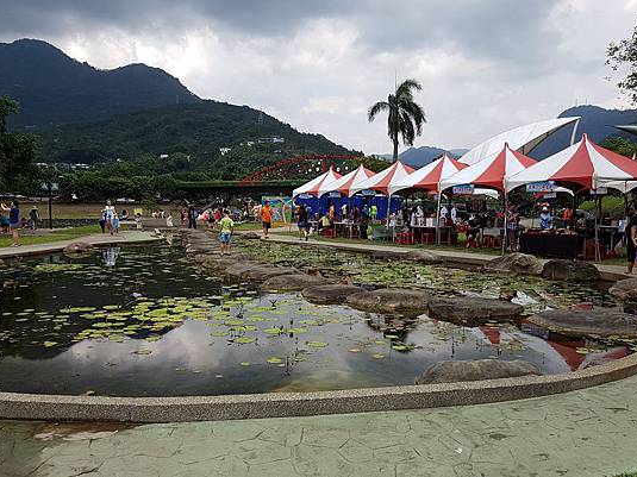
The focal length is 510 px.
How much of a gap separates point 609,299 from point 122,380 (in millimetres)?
7467

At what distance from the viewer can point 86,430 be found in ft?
11.2

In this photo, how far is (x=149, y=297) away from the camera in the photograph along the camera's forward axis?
8373 millimetres

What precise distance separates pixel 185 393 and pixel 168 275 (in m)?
6.89

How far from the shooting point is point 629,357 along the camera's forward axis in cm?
460

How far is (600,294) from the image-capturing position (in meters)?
8.67

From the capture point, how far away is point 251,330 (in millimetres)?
6339

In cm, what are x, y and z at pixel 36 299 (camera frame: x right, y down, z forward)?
(-451, 97, 831)

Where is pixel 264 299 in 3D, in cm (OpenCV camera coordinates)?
(-86, 98, 828)

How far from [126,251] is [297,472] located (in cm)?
1447

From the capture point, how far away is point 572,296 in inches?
333

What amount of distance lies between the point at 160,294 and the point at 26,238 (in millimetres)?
13561

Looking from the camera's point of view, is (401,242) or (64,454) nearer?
(64,454)

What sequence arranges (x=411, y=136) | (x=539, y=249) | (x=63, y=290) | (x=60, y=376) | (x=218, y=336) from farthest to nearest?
(x=411, y=136), (x=539, y=249), (x=63, y=290), (x=218, y=336), (x=60, y=376)

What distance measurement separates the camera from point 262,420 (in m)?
3.47

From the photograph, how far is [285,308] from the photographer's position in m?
7.52

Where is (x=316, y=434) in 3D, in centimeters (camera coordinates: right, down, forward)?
(-1, 124, 323)

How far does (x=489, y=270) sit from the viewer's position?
11.3m

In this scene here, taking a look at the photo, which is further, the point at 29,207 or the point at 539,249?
the point at 29,207

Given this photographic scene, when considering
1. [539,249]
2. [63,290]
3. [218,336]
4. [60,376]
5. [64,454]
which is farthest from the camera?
[539,249]

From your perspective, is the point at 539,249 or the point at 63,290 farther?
the point at 539,249

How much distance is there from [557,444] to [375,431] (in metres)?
1.11

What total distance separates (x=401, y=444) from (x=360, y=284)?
666cm
